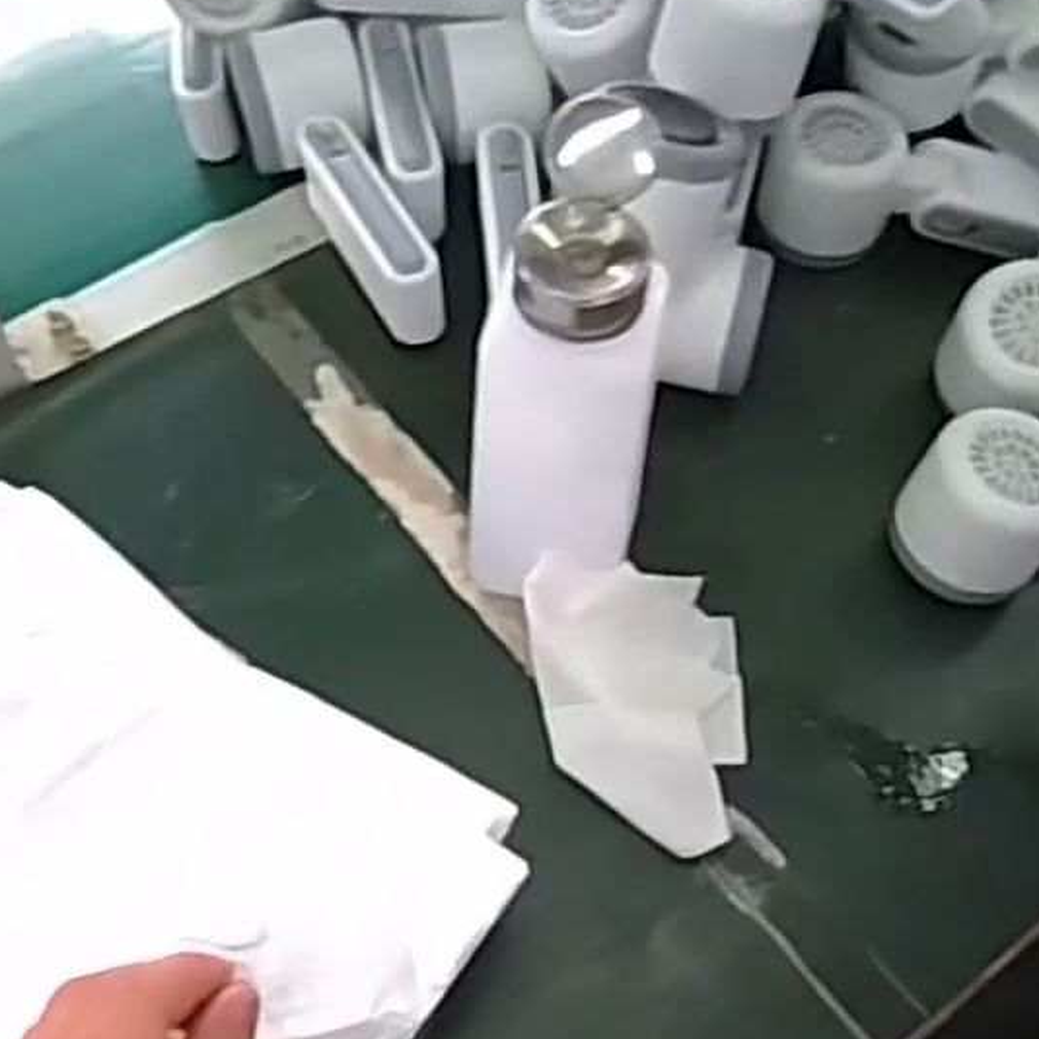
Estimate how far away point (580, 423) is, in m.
0.441
